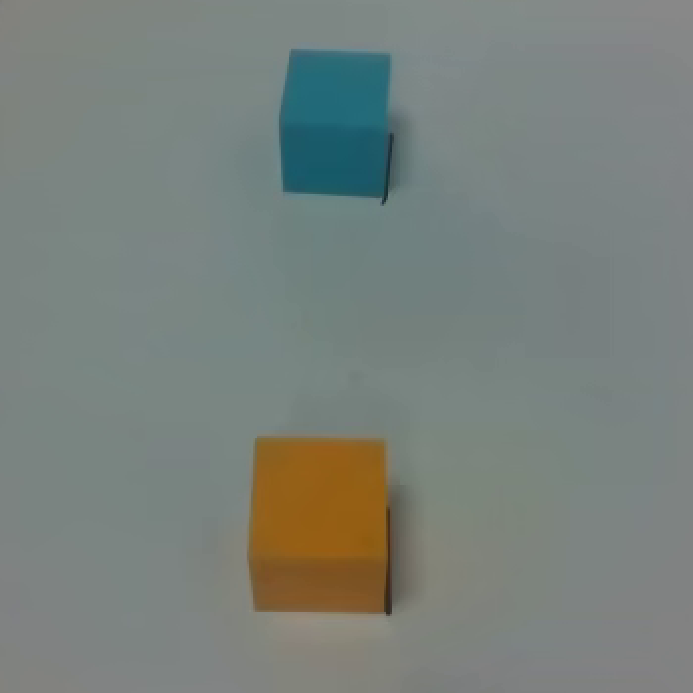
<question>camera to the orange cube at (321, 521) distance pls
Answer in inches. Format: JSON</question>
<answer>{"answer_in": 14.1}</answer>
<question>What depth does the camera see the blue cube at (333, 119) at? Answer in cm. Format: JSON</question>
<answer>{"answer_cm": 46.4}</answer>
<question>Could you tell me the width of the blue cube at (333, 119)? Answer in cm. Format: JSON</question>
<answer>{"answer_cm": 4.2}</answer>
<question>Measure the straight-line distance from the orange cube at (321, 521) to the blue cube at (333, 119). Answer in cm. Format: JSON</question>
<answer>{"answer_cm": 17.4}</answer>
